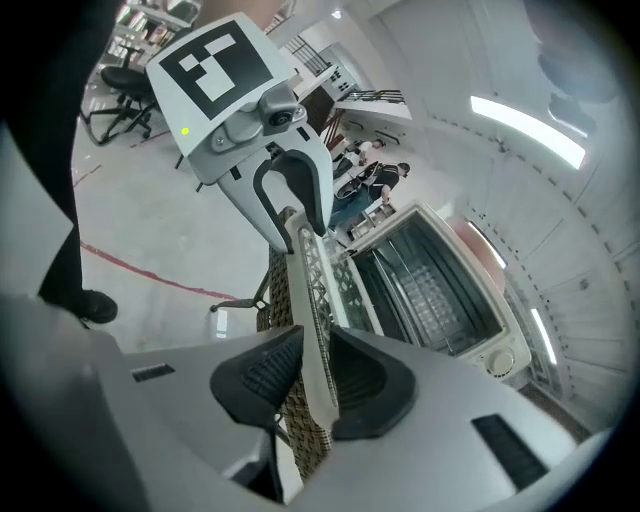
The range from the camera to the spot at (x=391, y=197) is 336.9 cm.
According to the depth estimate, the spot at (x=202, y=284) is 67.1 cm from the camera.
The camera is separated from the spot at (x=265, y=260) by 115.7 cm.
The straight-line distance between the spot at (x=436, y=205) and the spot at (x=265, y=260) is 340.2 cm.
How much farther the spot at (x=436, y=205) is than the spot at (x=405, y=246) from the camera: 217.3 cm.
